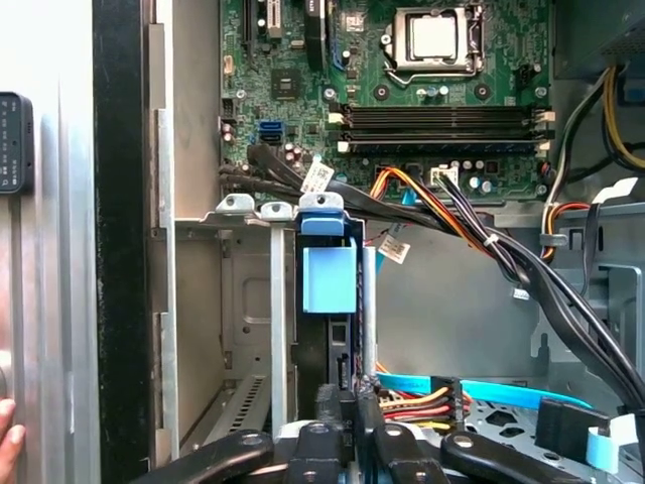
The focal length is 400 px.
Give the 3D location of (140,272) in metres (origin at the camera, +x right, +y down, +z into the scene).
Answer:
(-0.065, 0.009, 0.142)

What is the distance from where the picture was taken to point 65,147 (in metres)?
0.317

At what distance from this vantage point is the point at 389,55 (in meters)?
0.293

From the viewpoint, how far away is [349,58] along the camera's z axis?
0.951ft

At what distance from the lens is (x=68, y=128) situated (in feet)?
1.038

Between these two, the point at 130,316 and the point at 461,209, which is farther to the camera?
the point at 461,209

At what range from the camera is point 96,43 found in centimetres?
14.1

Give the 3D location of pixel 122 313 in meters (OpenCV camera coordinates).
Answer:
(-0.072, 0.024, 0.142)

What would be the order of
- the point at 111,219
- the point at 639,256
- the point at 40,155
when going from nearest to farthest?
1. the point at 111,219
2. the point at 639,256
3. the point at 40,155

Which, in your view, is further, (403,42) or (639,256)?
(403,42)

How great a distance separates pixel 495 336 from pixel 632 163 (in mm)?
154

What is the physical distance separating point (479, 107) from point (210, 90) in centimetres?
19.3

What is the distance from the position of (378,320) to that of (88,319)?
235 mm

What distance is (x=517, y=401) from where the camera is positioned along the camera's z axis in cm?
17.5

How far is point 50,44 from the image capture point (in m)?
0.315

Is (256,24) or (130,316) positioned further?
(256,24)

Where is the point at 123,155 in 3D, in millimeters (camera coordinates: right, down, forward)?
(-71, -32, 141)

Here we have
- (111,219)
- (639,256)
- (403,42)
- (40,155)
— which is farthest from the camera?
(40,155)

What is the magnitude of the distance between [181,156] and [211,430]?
155 mm

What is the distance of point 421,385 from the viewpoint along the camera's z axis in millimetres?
192

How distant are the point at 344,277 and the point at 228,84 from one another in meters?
0.206

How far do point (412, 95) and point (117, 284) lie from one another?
24.3 cm

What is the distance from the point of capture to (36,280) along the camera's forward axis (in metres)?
0.320
